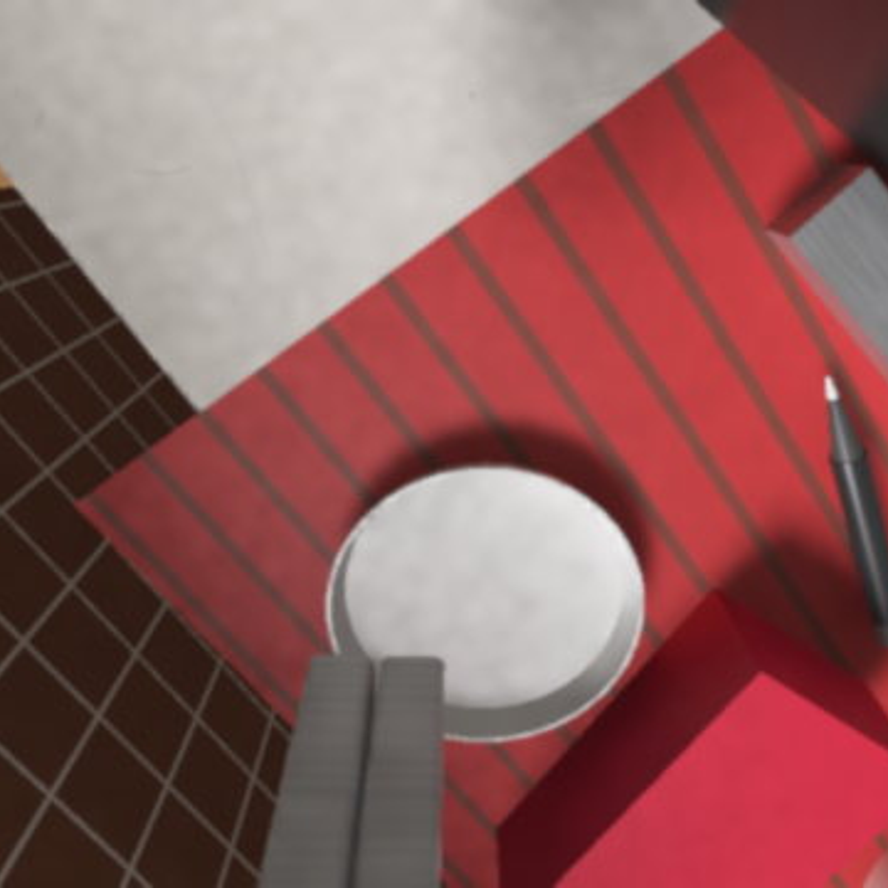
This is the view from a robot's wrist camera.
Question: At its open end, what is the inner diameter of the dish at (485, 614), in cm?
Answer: 9

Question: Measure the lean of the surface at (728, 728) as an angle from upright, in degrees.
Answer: 89

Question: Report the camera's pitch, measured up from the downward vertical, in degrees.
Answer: 21

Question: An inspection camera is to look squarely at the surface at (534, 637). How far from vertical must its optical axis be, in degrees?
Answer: 0

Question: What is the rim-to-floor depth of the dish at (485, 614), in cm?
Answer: 1

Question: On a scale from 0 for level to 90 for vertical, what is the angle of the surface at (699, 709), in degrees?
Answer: 90

